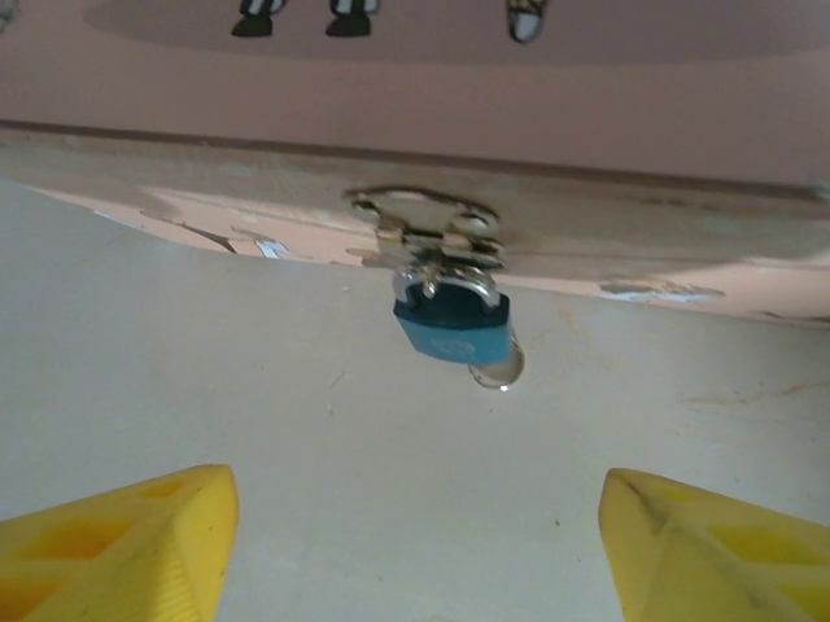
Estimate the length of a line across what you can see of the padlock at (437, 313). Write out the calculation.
Actual size ≈ 2.4 cm
Opposite edges: (394, 313), (509, 313)
Apparent size = 509 − 394 = 115 px
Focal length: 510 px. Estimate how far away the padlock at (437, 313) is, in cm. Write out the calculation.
Depth = focal length × actual size ÷ apparent size = 510 × 2.4 ÷ 115 = 10.6 cm
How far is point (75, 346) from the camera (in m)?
0.178
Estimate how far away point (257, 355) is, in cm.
16.1
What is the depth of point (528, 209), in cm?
6.8
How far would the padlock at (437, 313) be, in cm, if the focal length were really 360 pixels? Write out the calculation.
Depth = focal length × actual size ÷ apparent size = 360 × 2.4 ÷ 115 = 7.5 cm
